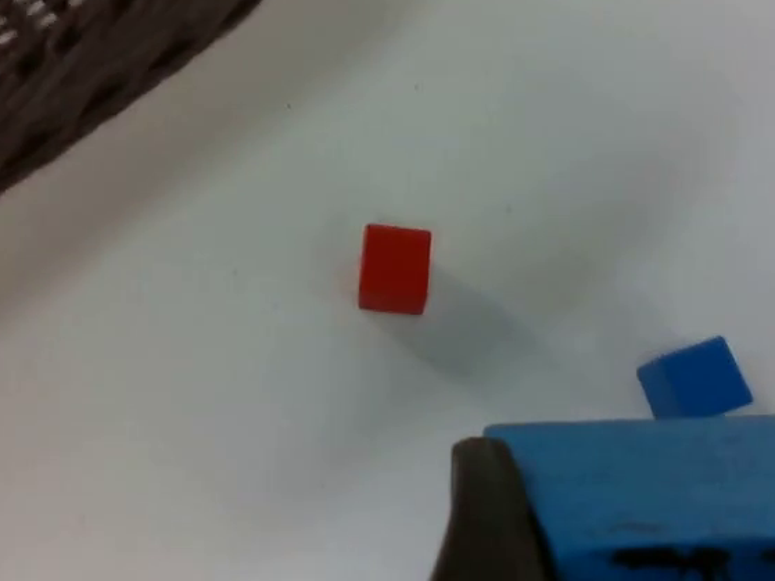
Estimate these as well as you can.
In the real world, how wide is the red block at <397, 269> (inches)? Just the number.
1.1
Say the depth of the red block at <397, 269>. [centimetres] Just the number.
34.5
